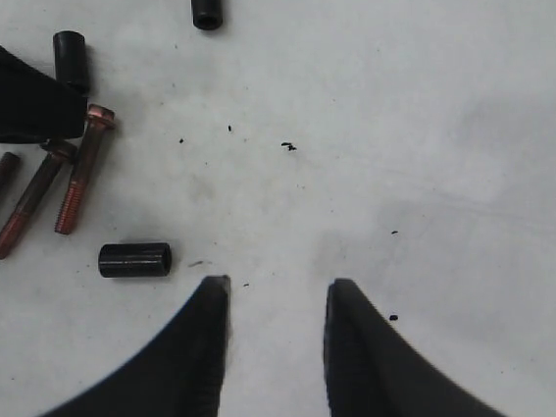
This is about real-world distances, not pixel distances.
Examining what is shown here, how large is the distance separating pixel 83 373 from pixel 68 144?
4.94 inches

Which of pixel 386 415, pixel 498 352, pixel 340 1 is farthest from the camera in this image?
pixel 340 1

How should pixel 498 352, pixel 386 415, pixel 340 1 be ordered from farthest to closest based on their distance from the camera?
pixel 340 1, pixel 498 352, pixel 386 415

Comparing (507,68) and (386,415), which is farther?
(507,68)

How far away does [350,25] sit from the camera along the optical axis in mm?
281

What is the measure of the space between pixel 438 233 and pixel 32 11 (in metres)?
0.280

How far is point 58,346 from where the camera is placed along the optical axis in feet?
0.879

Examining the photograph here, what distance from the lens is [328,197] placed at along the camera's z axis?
0.877 feet

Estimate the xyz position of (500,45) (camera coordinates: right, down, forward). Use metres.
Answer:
(0.126, -0.092, 0.271)

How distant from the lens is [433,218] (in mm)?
261

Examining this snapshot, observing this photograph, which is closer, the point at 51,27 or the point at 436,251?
the point at 436,251

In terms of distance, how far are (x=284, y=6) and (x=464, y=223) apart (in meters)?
0.163

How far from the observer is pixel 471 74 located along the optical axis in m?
0.271

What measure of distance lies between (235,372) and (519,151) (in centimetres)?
19.2

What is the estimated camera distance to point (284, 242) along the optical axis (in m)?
0.266

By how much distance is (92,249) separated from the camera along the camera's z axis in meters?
0.274

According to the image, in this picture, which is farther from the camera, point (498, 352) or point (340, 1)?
point (340, 1)

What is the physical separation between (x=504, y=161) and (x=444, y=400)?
21.8cm

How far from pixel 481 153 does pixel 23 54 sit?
0.279 m

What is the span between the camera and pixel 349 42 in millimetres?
279

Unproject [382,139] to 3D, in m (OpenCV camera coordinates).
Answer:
(0.059, -0.039, 0.269)

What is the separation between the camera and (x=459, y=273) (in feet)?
0.839

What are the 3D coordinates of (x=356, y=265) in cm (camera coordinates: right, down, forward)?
(4.2, 3.0, 26.1)
